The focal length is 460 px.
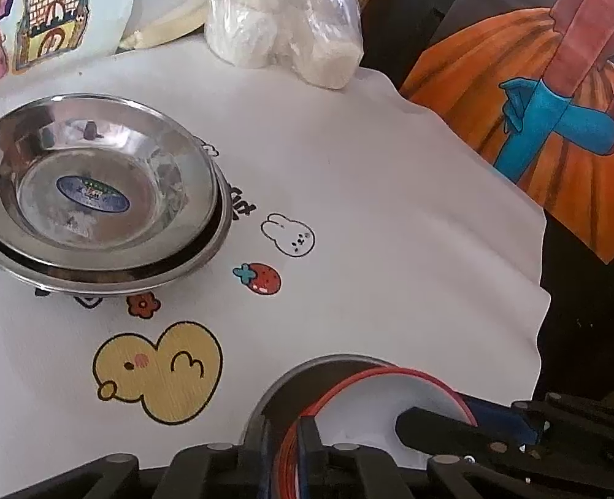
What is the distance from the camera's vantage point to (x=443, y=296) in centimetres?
37.1

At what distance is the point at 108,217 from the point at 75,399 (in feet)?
0.389

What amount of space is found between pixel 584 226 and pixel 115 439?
39.22 inches

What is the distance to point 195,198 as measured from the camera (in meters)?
0.283

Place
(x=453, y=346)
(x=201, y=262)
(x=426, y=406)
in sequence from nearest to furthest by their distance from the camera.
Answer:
(x=426, y=406) → (x=201, y=262) → (x=453, y=346)

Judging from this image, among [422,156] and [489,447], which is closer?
[489,447]

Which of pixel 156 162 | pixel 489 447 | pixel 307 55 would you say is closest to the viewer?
pixel 489 447

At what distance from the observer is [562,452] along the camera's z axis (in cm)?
18.0

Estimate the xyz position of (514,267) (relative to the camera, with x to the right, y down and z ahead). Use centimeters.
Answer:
(22.5, 1.3, 46.3)

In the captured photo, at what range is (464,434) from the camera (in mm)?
172

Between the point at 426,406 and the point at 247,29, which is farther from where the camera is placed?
the point at 247,29

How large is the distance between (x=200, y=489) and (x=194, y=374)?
161 millimetres

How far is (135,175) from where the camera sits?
29.5 centimetres

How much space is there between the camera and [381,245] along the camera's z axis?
14.94 inches

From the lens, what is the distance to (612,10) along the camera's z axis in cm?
63.4

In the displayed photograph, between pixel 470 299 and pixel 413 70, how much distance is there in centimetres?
64.8

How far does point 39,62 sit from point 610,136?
37.20 inches

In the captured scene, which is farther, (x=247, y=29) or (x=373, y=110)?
(x=373, y=110)

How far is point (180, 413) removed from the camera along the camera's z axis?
210 millimetres

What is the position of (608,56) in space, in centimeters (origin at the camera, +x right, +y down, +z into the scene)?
(57.3, -39.2, 68.6)

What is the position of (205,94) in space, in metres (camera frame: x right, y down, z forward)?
(-0.098, -0.157, 0.432)

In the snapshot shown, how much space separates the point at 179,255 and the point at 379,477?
0.184 m

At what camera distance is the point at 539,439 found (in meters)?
0.182
